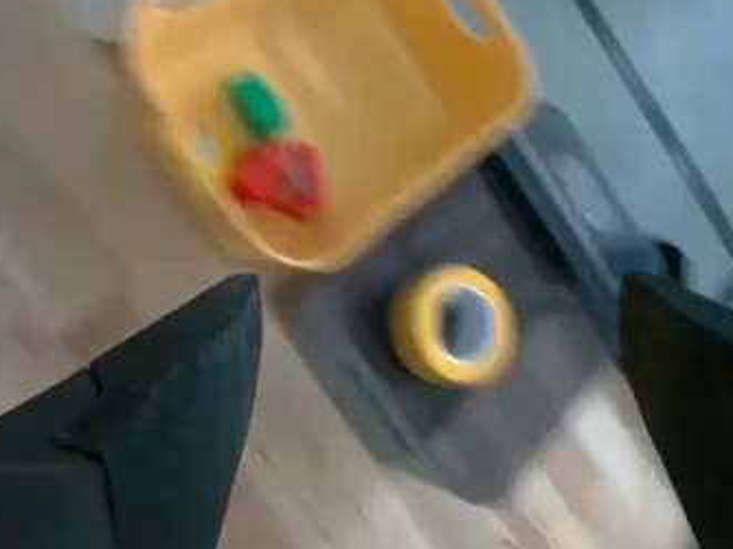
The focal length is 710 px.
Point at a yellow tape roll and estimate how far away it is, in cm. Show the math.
Pixel: (450, 312)
Edge pixels: (391, 326), (514, 326)
Span in pixels = 514 - 391 = 123 px
Actual span: about 7.0 cm
Distance from the camera = focal length * actual span / span in pixels = 710 * 7.0 / 123 = 40.4 cm
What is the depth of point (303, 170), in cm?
39.2
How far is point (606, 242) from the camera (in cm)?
44.5
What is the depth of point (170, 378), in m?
0.072
